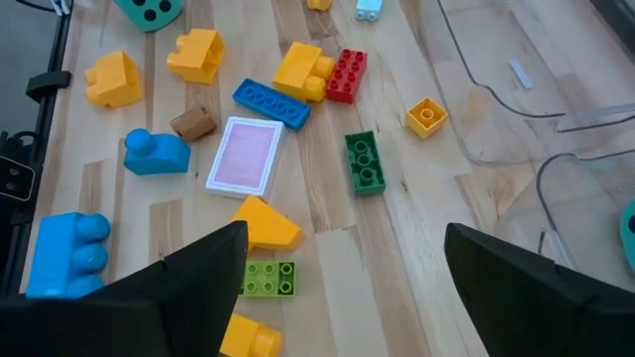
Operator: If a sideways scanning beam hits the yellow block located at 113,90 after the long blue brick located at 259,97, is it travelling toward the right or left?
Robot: left
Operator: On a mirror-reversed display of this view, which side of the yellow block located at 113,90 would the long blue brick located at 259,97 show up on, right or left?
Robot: left
